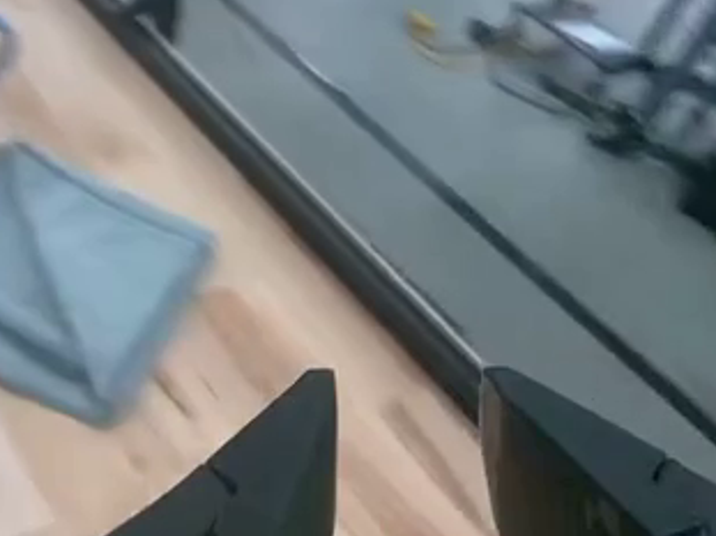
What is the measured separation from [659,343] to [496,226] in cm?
54.4

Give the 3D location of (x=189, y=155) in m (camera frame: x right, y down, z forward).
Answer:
(-0.124, -0.083, 0.546)

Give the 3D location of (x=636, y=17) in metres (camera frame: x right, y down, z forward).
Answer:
(1.368, -1.234, 3.699)

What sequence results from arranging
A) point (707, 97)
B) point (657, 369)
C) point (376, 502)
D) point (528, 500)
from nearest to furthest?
point (528, 500) → point (376, 502) → point (657, 369) → point (707, 97)

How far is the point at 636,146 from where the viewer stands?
9.352 ft

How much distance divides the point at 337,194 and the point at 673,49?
197.7 cm

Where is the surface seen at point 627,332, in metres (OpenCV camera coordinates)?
(0.714, 0.171, 2.004)

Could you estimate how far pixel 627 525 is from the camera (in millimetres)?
63

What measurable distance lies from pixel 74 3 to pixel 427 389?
0.469 m

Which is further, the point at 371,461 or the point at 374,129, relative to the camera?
the point at 374,129

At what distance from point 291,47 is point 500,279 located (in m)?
1.176

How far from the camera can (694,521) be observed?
0.063 meters

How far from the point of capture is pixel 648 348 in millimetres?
1982

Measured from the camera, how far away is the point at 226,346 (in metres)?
0.427

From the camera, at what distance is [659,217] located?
255.0 cm

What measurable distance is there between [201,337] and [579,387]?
150.2 centimetres

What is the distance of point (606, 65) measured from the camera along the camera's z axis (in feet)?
10.193

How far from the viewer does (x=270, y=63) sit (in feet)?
8.085

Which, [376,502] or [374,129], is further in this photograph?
[374,129]

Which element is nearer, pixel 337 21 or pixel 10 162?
pixel 10 162

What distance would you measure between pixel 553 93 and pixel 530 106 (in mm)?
216

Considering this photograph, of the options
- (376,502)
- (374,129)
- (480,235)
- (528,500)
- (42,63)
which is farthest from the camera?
(374,129)

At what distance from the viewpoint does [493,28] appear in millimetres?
3268
